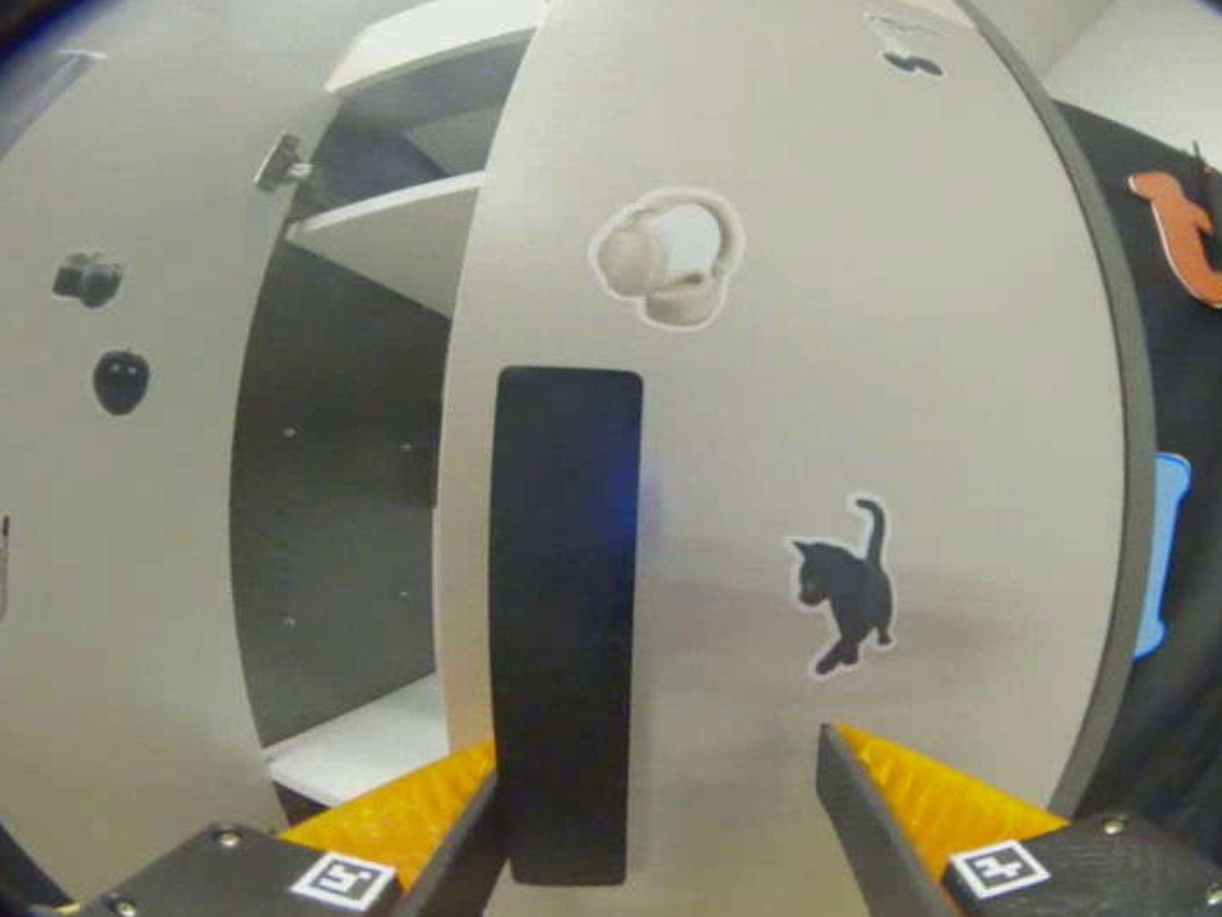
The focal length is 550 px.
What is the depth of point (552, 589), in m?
0.117
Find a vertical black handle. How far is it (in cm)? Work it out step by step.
Location: (563, 617)
Endpoints: (491, 624), (633, 629)
Size in pixels = sqrt((633 - 491)**2 + (629 - 624)**2) = 142 px
Actual size ~ 3.2 cm
Distance = focal length * actual size / size in pixels = 550 * 3.2 / 142 = 12.4 cm
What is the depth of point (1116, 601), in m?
0.169
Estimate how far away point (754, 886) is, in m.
0.156
